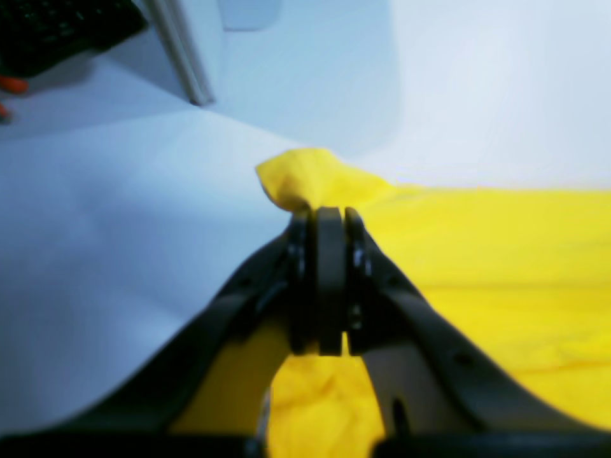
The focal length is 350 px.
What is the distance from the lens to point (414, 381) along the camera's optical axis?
6.6cm

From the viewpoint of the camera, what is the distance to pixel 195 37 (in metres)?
0.284

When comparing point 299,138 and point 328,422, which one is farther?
point 299,138

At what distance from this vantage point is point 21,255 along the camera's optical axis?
296 millimetres

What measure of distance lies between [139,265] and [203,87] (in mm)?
170

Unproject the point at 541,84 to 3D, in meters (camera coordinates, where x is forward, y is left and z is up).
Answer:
(0.313, -0.222, 0.135)

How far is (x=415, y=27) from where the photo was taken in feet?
1.169

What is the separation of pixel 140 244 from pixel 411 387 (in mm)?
273

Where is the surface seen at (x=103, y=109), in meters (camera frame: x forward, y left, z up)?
(0.348, 0.197, 0.117)

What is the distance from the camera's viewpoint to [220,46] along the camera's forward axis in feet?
1.193

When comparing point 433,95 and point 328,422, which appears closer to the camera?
point 328,422

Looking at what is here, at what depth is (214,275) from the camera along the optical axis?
274 millimetres

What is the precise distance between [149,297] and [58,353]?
0.076m

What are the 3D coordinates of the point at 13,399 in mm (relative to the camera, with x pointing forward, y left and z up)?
(256, 211, -124)

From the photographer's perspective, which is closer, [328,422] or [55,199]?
[328,422]

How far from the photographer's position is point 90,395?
0.250m

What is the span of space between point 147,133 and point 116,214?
0.275ft

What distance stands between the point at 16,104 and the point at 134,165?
15.3 centimetres

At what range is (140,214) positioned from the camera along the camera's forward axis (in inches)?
11.86

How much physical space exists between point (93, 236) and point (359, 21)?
1.100 ft

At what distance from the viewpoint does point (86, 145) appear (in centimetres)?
33.2
